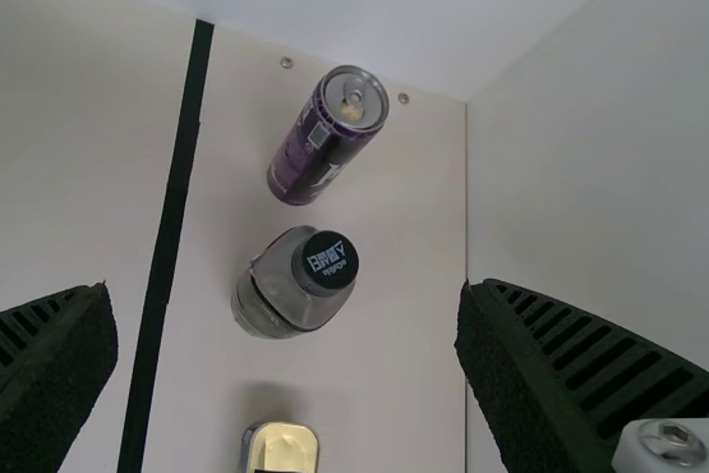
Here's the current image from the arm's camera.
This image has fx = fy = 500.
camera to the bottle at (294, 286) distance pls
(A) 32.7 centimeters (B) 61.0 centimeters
(A)
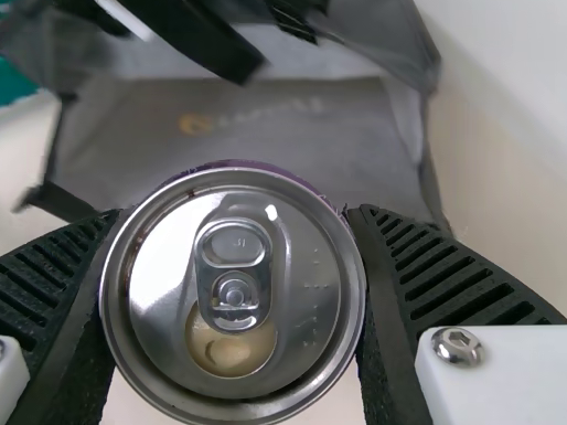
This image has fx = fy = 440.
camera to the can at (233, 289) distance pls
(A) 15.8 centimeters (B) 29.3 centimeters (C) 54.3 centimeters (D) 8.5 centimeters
(D)
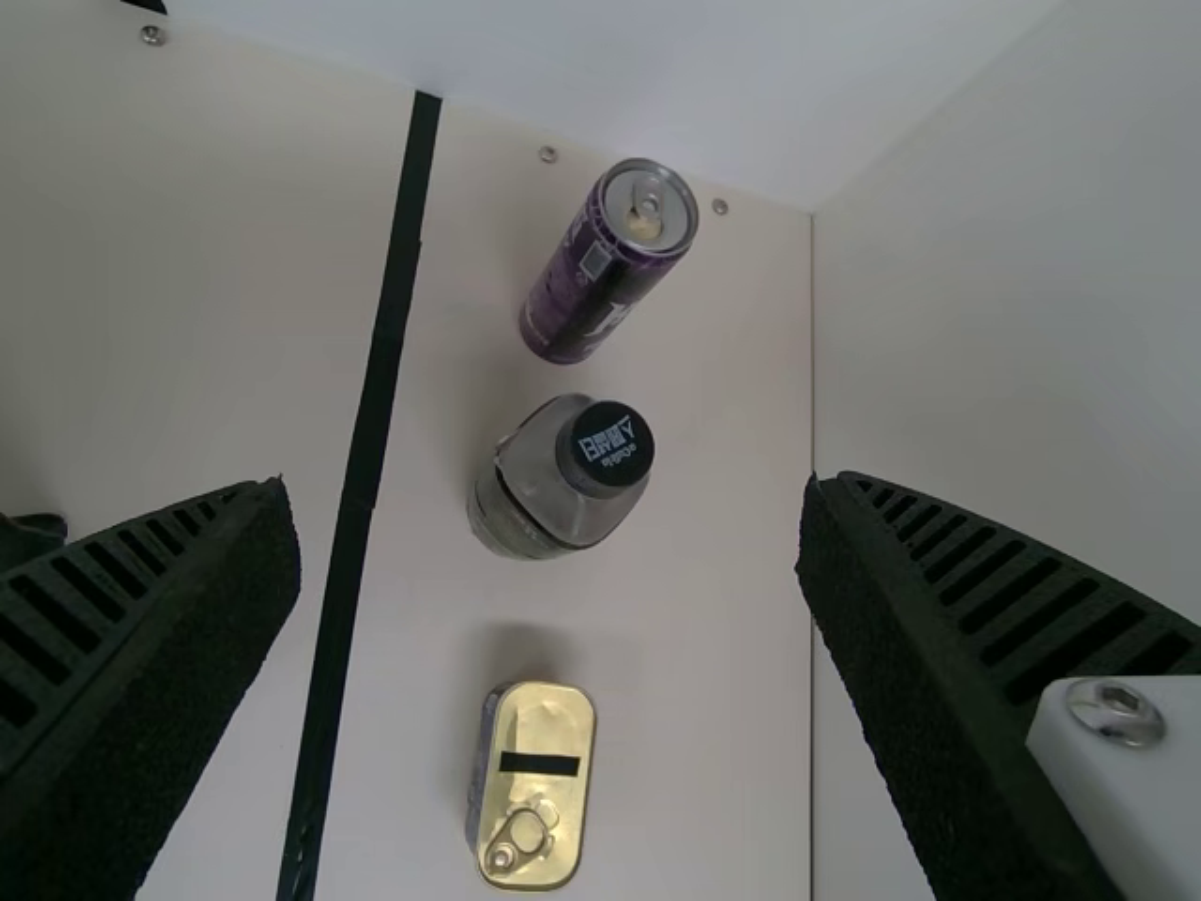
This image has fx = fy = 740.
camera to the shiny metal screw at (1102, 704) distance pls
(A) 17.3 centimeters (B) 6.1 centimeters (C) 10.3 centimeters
(B)
